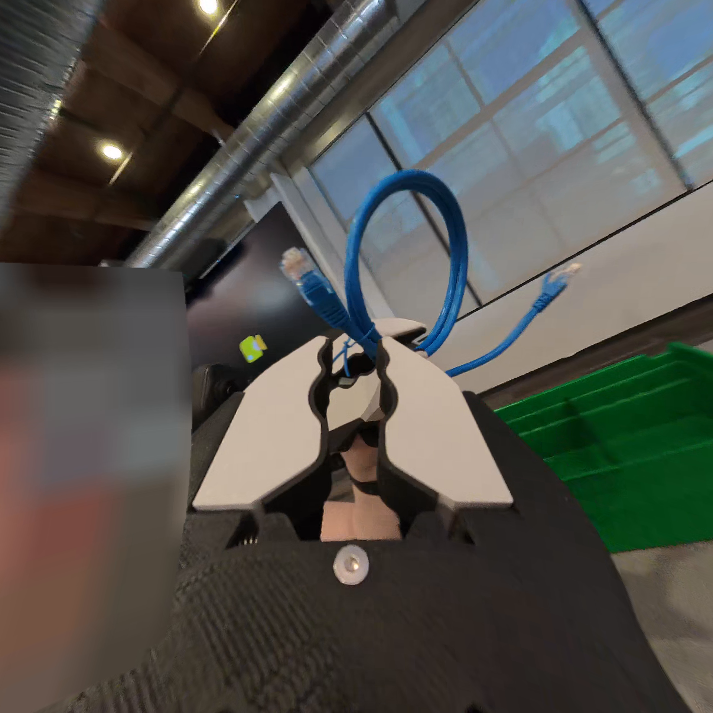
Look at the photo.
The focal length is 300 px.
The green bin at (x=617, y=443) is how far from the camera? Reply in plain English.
Looks like 43.1 cm.
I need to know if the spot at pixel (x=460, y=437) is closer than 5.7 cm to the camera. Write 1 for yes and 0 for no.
0
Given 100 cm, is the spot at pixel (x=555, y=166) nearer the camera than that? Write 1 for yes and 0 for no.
0
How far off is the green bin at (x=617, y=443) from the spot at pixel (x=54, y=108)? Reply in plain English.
244.0 cm
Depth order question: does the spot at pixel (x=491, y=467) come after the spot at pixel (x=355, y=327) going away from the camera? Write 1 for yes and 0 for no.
0
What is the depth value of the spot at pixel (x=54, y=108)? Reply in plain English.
Roughly 142.0 cm.
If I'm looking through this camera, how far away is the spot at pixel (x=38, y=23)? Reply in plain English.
115.3 cm.
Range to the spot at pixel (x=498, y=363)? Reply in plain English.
The camera is 272.0 cm from the spot at pixel (x=498, y=363).
